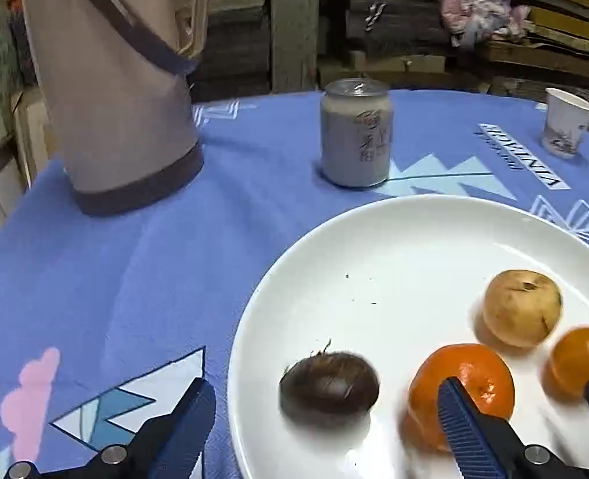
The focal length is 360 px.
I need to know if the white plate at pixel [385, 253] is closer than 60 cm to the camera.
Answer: Yes
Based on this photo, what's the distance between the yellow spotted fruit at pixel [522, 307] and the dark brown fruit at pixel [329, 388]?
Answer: 106 mm
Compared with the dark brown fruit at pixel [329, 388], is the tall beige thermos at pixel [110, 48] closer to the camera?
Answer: No
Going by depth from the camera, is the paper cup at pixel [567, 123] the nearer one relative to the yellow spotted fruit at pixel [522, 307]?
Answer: No
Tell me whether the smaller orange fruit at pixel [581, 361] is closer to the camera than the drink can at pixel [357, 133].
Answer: Yes
